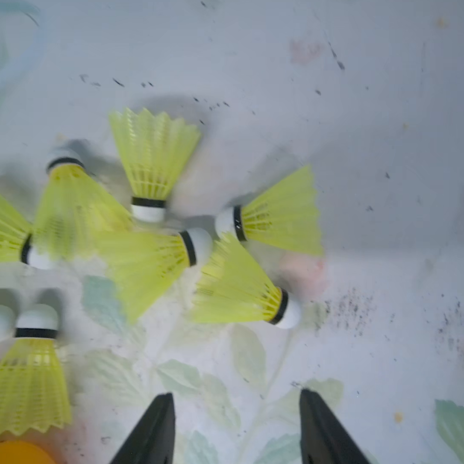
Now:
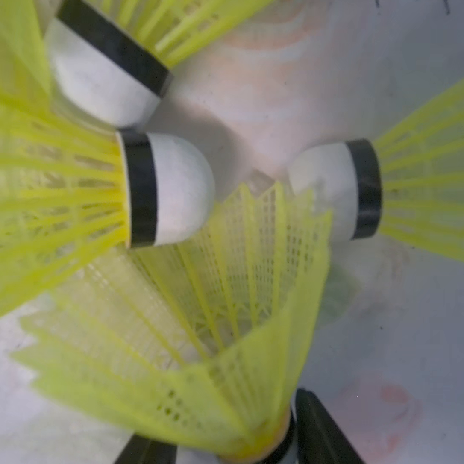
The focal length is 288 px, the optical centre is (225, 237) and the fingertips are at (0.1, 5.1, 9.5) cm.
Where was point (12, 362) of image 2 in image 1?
[154, 314]
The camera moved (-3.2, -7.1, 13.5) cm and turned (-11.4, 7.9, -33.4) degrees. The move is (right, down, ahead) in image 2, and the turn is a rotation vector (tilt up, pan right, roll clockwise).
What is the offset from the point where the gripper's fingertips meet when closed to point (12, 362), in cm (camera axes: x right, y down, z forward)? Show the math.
Match in image 1: (154, 314)
Lens distortion: small
Without the rotation = (154, 314) rotated by (11.4, -7.9, 33.4) degrees = (98, 196)
Shift in y = 196 - 362 = -166 px
Pixels from centre = 196 - 237 = -41 px
Depth = (focal length × move down - pixels from centre × move ahead) / shift = (288 × (-7.1) - (-41) × 13.5) / (-166) = (-2044.8 - (-553.5)) / (-166) = -1491.3 / (-166) = 9.0 cm
Right of the camera ≈ -6.7 cm
Down from the camera ≈ 3.7 cm
From the fingertips = (right, down, depth) - fingertips = (-6.7, 3.7, 9.0) - (0.1, 5.1, 9.5) = (-6.8, -1.4, -0.5) cm
Would closing now pinch that exact spot? no
